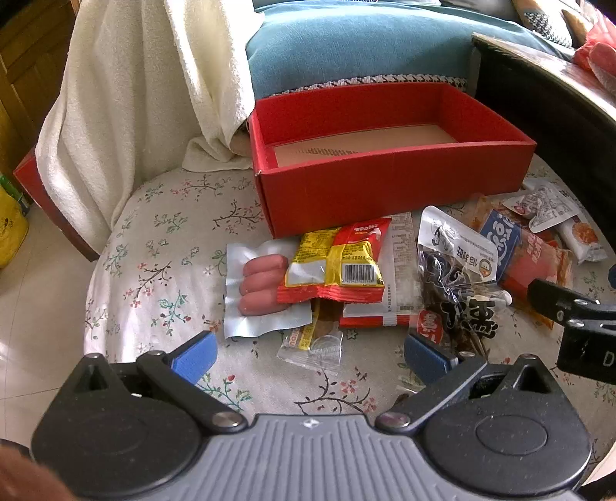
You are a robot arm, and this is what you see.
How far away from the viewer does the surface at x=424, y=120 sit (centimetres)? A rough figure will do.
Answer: 36
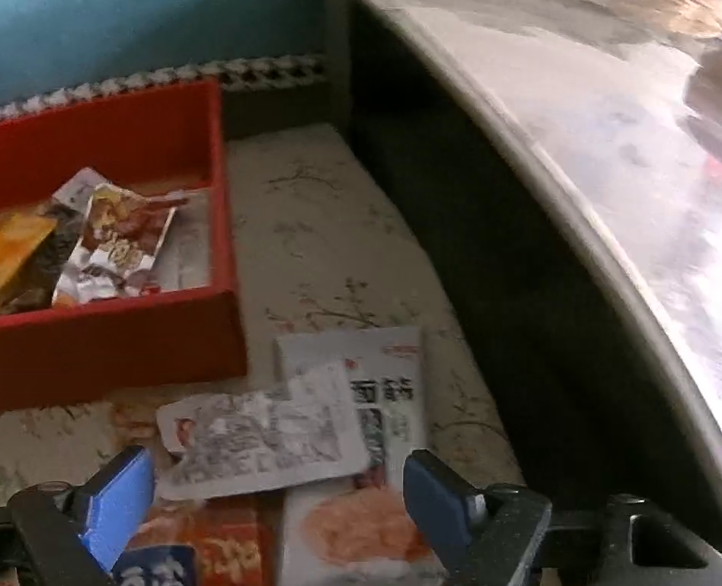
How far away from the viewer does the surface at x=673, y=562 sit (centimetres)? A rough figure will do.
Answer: 7
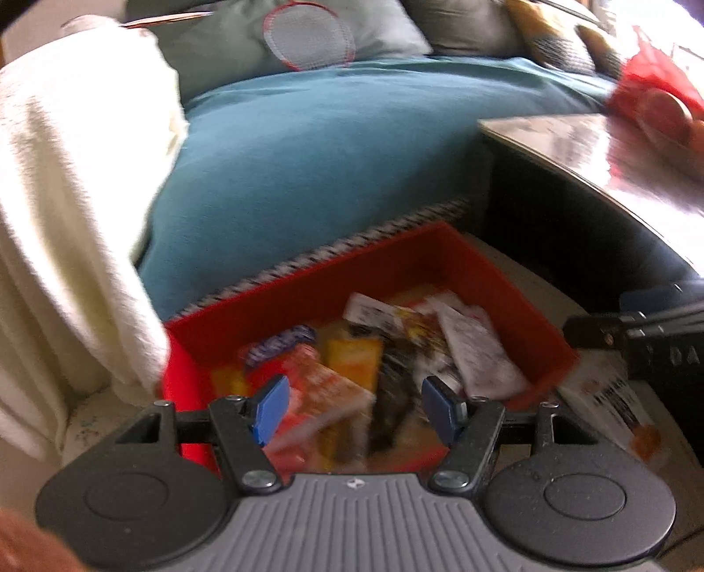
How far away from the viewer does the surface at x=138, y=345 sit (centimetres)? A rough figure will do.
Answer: 20
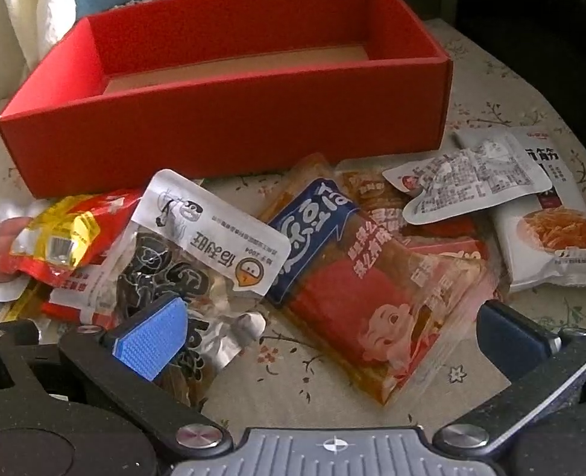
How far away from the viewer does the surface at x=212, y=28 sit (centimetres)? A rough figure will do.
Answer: 37
